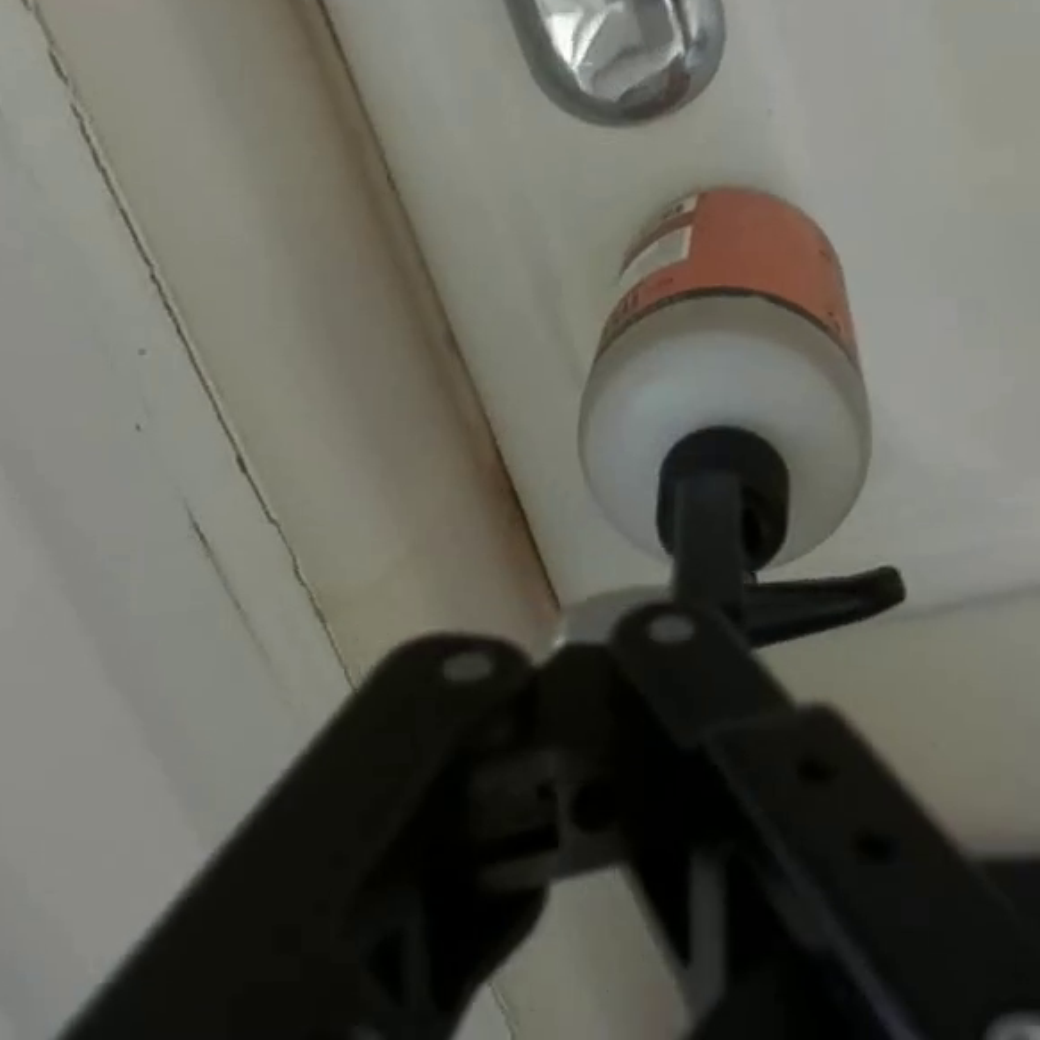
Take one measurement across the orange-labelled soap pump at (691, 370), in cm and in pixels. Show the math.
Actual size ≈ 6.0 cm
Edge pixels: (592, 363), (863, 383)
Size in pixels = √((863 − 592)² + (383 − 363)²) = 272 px
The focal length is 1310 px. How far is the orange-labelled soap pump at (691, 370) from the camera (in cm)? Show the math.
Depth = focal length × actual size ÷ size in pixels = 1310 × 6.0 ÷ 272 = 28.9 cm
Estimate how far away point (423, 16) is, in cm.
36.4
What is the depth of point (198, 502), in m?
0.328
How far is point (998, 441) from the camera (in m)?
0.412
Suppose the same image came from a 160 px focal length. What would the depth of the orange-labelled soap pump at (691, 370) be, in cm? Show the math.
Depth = focal length × actual size ÷ size in pixels = 160 × 6.0 ÷ 272 = 3.5 cm
